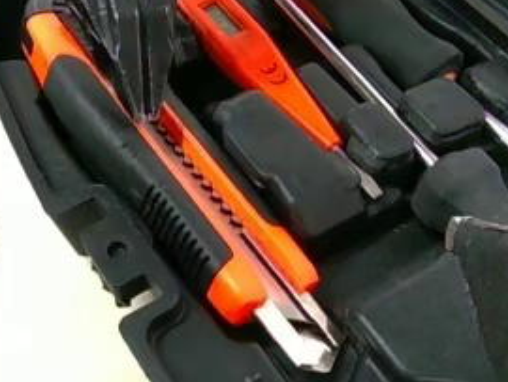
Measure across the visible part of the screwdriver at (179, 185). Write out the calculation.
Physical size ≈ 2.6 cm
Edges: (142, 218), (211, 157)
Size in the image = √((211 - 142)² + (218 - 157)²) = 92 px
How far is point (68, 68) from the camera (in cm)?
21.8
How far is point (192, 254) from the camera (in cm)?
18.4
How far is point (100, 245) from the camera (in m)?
0.19
